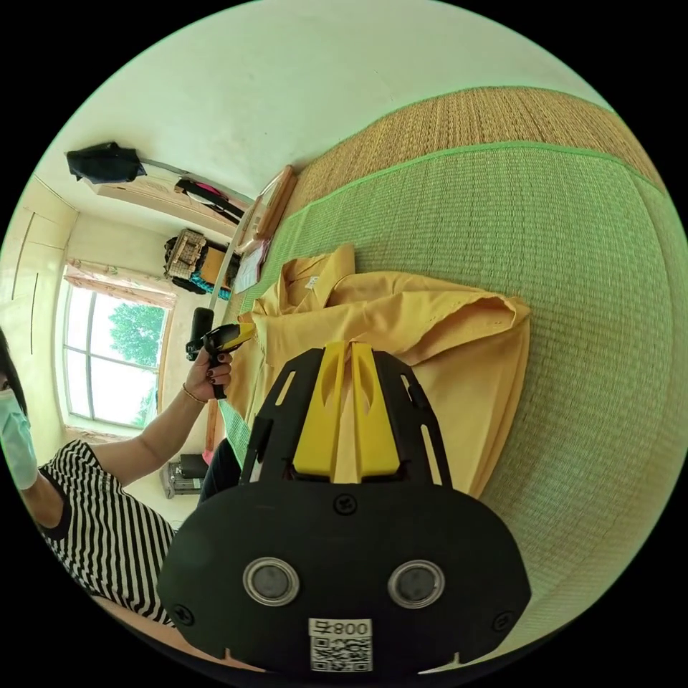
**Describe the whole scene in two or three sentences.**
A fisheye view shows a black gripper with yellow jaws reaching toward a yellow garment laid on a green woven mat. At the left, a masked person holds another gripper with yellow jaws near the garment. Behind them are a bright window with curtains, pale walls and assorted household items.

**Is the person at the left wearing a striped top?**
Yes, the person's top has black and white stripes.

**Pixel [296, 283] — depth, in centimeters? Round it. Just the number.**
54

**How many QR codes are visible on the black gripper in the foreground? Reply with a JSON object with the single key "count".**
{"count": 1}

